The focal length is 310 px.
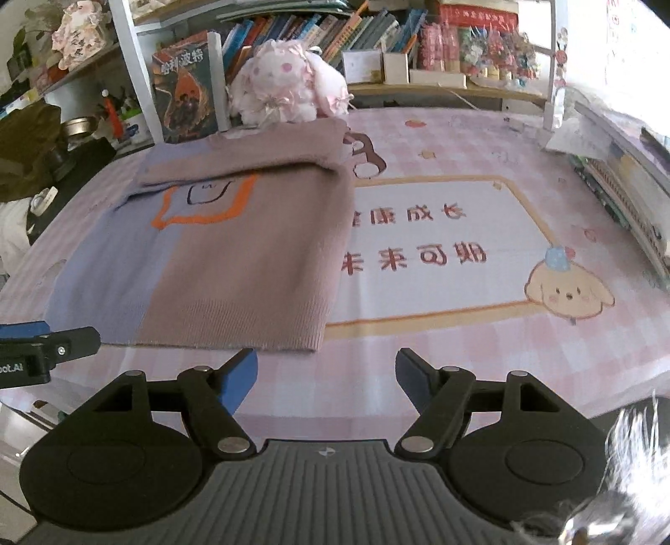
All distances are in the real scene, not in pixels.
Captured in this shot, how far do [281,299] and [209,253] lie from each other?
103mm

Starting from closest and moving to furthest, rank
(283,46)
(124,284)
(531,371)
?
(531,371), (124,284), (283,46)

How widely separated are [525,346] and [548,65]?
0.72 meters

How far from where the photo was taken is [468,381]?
8.1cm

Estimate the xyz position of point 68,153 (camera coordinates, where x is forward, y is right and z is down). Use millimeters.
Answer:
(600, -710, -351)

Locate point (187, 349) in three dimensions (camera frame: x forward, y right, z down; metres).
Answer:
(0.223, -0.105, 0.054)

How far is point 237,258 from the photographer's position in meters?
0.28

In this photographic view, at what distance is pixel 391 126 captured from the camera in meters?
0.48

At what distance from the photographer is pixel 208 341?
22.1cm

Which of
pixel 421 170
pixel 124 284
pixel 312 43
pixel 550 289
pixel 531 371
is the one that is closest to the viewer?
pixel 531 371

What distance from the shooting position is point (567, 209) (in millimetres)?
283

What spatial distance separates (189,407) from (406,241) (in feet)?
0.80

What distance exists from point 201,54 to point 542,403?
2.290 feet

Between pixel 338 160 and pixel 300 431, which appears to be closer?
pixel 300 431

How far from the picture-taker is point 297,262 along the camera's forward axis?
26.3cm

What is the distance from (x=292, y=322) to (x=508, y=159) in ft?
1.27

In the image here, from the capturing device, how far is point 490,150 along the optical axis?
1.298ft

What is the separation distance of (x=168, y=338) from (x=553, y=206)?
424 mm

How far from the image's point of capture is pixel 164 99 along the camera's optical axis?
0.54 m

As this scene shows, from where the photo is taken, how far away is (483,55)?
0.49 m

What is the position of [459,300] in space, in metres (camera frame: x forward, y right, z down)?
(0.223, 0.104, 0.016)

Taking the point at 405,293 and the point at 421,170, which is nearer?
the point at 405,293
